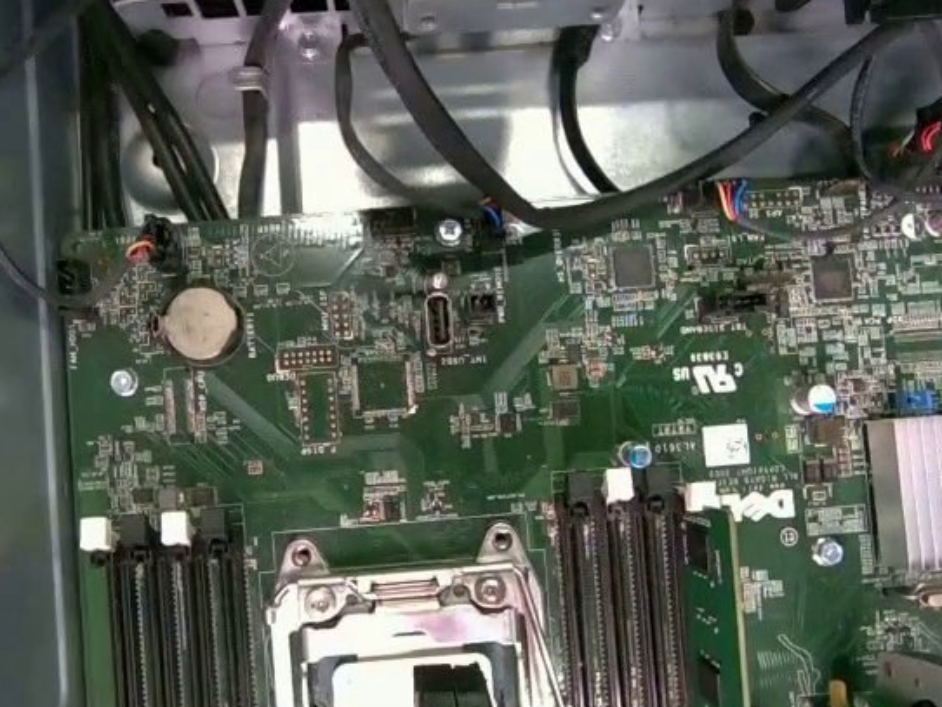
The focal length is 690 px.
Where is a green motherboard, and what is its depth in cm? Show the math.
Location: (640, 398)
Opposite edges: (77, 502), (873, 500)
Apparent span = √((873 - 77)² + (502 - 500)²) = 796 px
Real span ≈ 22.6 cm
Distance from the camera = focal length · real span / apparent span = 690 · 22.6 / 796 = 19.6 cm
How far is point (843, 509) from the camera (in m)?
0.20
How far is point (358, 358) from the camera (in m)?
0.20
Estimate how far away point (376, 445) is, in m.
0.19
